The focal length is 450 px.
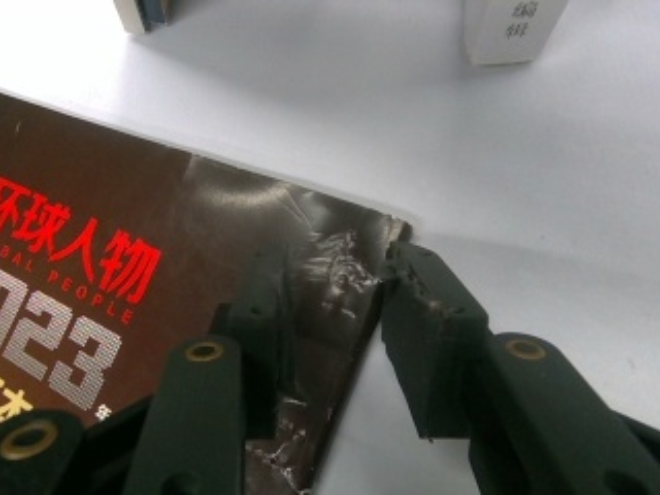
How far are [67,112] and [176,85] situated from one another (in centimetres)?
4.5

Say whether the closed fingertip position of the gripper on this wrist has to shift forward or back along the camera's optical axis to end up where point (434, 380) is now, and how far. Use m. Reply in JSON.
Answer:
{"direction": "back", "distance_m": 0.039}

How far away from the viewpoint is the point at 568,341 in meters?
0.101

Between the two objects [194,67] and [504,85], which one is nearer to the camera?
[504,85]

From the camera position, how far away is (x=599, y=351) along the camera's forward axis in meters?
0.099

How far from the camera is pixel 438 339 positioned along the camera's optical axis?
7.1cm

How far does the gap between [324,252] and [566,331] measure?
5.7 centimetres

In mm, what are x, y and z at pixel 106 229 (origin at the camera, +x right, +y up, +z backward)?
(-68, 5, -132)

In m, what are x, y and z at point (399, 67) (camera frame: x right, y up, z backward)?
(0.019, 0.051, -0.127)

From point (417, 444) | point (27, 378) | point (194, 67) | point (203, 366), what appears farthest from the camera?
point (194, 67)

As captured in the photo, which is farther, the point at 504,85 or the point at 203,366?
the point at 504,85

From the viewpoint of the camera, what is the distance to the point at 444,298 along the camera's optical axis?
0.074m

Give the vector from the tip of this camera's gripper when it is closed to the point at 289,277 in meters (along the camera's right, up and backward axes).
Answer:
(-0.011, -0.001, 0.000)

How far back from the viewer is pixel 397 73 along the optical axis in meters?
0.127

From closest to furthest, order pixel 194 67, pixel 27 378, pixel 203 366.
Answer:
1. pixel 203 366
2. pixel 27 378
3. pixel 194 67

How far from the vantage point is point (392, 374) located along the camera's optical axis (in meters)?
0.106

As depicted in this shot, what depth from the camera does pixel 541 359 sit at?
6.7cm

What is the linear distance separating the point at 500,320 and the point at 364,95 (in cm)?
7.0

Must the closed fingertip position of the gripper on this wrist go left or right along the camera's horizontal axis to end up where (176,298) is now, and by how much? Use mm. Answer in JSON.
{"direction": "left", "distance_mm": 43}

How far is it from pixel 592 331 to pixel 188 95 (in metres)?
0.130

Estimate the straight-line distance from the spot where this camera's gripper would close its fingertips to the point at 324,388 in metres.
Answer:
0.028

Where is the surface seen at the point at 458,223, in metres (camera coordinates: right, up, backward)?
(0.031, 0.006, -0.112)

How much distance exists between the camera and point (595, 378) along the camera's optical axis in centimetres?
9.8

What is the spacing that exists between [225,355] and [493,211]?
7.5 centimetres

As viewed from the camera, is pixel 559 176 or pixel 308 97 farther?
pixel 308 97

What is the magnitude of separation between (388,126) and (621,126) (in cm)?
5.4

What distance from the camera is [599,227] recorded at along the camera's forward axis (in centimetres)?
10.5
